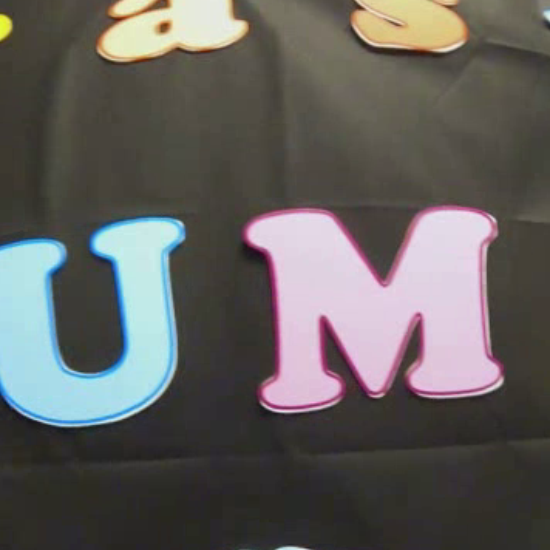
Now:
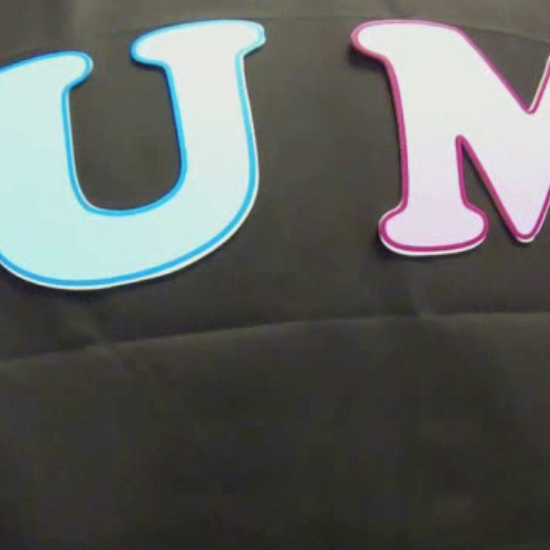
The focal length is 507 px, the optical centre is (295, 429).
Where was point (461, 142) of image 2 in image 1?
[323, 321]
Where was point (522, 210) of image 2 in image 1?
[374, 372]
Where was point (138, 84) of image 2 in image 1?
[95, 272]
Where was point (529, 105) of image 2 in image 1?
[384, 279]
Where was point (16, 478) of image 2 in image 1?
[11, 546]
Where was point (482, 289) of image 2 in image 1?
[343, 435]
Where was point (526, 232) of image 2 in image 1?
[376, 389]
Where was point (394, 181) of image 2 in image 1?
[270, 357]
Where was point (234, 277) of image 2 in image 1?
[162, 424]
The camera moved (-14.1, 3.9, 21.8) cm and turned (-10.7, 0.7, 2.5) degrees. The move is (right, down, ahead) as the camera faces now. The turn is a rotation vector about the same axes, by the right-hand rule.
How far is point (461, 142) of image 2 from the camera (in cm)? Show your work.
Match in image 1: (323, 321)
Lens distortion: too large to triangulate
Depth by eye ≈ 41.4 cm
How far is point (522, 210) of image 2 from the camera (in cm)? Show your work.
Match in image 1: (374, 372)
Lens distortion: too large to triangulate
Depth by eye ≈ 45.2 cm
